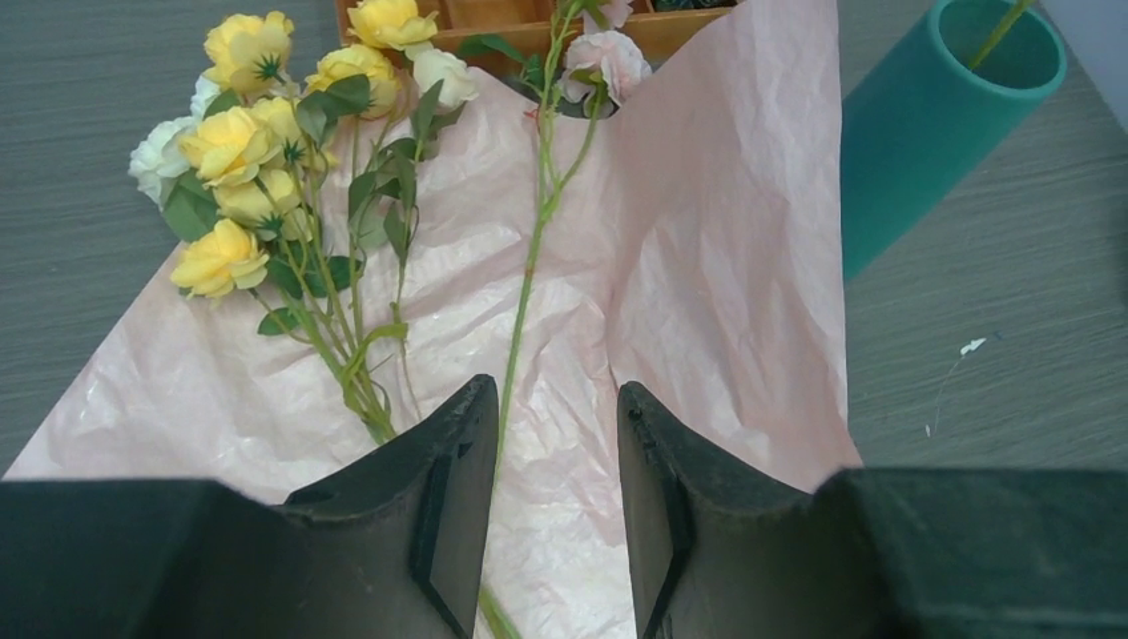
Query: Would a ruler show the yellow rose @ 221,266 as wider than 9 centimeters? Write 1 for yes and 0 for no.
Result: 0
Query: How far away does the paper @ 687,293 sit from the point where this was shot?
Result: About 13.6 inches.
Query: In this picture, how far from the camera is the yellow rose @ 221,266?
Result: About 14.0 inches.
